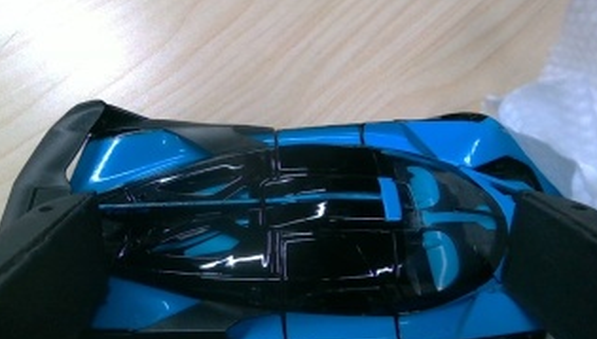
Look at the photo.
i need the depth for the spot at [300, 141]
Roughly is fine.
Looking through the camera, the spot at [300, 141] is about 99 millimetres away.
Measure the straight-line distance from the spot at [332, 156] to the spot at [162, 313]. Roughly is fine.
Measured point to point, the spot at [332, 156] and the spot at [162, 313] are 50 millimetres apart.
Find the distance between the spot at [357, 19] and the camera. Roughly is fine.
Looking through the camera, the spot at [357, 19] is about 189 millimetres away.
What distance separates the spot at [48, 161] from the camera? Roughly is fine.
The spot at [48, 161] appears at a camera distance of 91 millimetres.
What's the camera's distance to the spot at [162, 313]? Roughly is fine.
The distance from the camera to the spot at [162, 313] comes out to 79 millimetres.
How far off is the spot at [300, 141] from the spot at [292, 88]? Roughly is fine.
The actual distance between the spot at [292, 88] and the spot at [300, 141] is close to 68 millimetres.
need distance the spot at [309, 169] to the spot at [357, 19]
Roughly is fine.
Measured in 3D, the distance from the spot at [309, 169] to the spot at [357, 19] is 119 millimetres.
